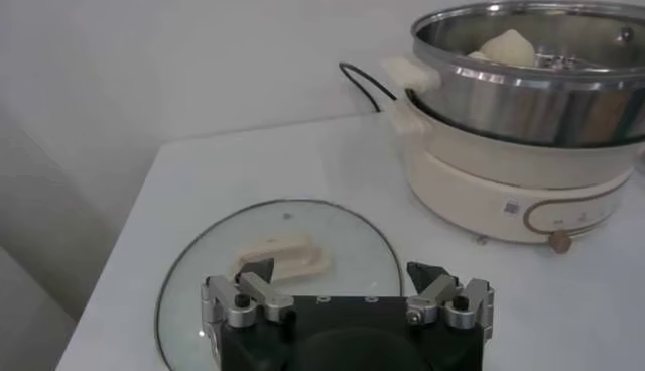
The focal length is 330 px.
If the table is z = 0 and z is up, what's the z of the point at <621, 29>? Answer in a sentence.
Measured up from the table, the point at <621, 29> is at 7.8 in.
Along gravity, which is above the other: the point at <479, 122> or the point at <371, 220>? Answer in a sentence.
The one that's higher is the point at <479, 122>.
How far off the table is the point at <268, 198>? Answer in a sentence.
Relative to the table, the height of the point at <268, 198> is 0.0 in.
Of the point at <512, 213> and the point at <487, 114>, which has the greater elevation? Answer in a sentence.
Of the point at <512, 213> and the point at <487, 114>, the point at <487, 114> is higher.
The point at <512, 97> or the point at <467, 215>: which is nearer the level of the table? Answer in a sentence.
The one that's lower is the point at <467, 215>.
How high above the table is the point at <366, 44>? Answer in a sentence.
The point at <366, 44> is 5.7 in above the table.
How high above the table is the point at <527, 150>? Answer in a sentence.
Measured up from the table, the point at <527, 150> is at 5.6 in.
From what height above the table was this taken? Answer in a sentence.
The lens's height over the table is 12.9 in.
